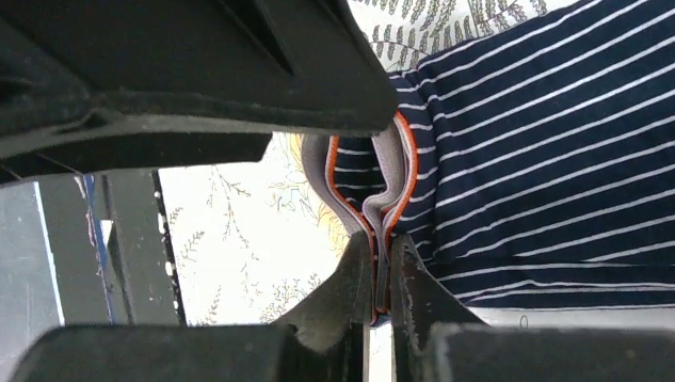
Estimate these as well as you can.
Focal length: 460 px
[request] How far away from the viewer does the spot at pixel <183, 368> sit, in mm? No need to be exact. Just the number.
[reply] 33
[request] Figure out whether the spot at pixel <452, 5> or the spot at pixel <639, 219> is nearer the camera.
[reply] spot at pixel <639, 219>
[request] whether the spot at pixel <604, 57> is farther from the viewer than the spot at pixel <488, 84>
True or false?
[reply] false
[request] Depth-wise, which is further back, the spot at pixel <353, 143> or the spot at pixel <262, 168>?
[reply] spot at pixel <262, 168>
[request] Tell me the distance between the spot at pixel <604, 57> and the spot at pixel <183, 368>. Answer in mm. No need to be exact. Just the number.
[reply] 141
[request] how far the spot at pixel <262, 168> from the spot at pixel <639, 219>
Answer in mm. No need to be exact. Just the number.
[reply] 154
